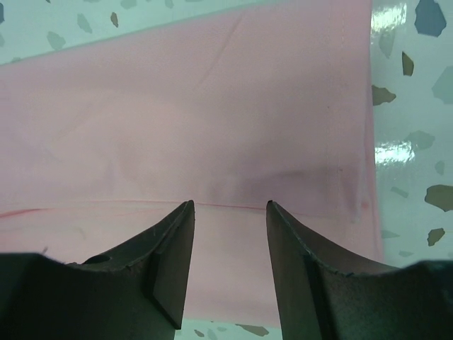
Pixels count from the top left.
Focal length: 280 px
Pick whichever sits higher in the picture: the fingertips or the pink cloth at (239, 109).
The pink cloth at (239, 109).
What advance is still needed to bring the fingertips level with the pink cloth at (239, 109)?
Roughly 6.3 centimeters.
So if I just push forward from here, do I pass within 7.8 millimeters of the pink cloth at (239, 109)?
no
